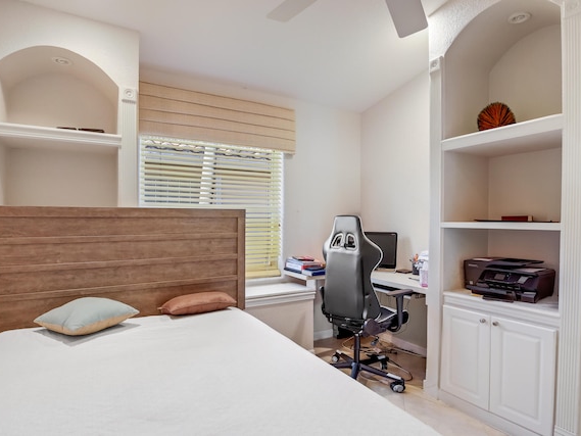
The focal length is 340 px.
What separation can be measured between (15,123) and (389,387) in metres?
3.29

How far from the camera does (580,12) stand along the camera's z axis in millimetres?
1828

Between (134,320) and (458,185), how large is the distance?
8.09ft

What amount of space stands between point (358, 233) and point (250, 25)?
5.71ft

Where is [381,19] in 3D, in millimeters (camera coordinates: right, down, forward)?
(692, -1512, 2611)

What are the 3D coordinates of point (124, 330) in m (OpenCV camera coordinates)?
(-0.95, 0.64, 1.92)

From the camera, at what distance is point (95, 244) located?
85.9 inches

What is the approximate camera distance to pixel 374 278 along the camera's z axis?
310cm

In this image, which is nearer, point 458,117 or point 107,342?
point 107,342

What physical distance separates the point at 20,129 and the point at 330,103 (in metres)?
2.78

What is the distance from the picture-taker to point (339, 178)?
3877mm

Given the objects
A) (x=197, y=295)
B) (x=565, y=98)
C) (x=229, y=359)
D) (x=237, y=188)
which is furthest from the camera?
(x=237, y=188)

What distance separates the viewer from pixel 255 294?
298 cm

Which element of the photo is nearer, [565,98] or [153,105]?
[565,98]

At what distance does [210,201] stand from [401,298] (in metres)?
1.86

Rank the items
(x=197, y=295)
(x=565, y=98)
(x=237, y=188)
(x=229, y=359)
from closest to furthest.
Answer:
1. (x=229, y=359)
2. (x=565, y=98)
3. (x=197, y=295)
4. (x=237, y=188)

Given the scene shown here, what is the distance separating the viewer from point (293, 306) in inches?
124

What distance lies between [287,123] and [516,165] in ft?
6.61

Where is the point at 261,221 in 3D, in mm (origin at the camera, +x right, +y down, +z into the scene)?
(-293, 32, 3462)

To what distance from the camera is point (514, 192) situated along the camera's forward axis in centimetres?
260

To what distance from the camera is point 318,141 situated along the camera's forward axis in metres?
3.73

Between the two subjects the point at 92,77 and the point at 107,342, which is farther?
the point at 92,77

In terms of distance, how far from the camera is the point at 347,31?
106 inches
